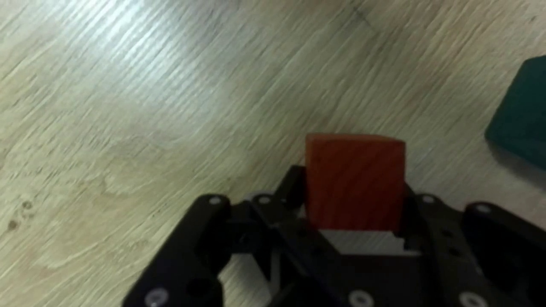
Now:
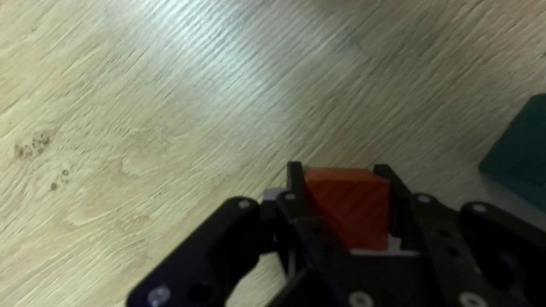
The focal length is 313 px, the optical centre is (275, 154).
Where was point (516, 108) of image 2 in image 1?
[512, 73]
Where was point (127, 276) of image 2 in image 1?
out of view
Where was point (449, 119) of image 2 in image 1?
[456, 90]
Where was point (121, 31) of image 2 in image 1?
[83, 17]
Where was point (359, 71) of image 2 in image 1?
[368, 47]
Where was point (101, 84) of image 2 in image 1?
[64, 87]
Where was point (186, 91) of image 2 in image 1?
[178, 86]
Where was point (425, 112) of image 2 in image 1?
[435, 85]
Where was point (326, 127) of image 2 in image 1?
[340, 110]
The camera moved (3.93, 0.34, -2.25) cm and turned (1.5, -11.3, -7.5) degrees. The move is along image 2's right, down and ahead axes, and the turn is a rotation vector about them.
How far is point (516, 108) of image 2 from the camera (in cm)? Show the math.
Match in image 1: (512, 73)
Lens distortion: small
Corrected for the turn = (512, 73) rotated by (-1.5, 11.3, 7.5) degrees = (637, 108)
Parallax in x = 637 - 516 = 121 px
Pixels from centre = 637 - 275 = 362 px
Depth = (focal length × move right - pixels from centre × move ahead) / parallax = (313 × 3.93 - 362 × (-2.25)) / 121 = (1230.09 - (-814.5)) / 121 = 2044.59 / 121 = 16.9 cm
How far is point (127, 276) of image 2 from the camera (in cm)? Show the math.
Match in image 1: out of view, so can't triangulate
Estimated depth ≈ 19.4 cm
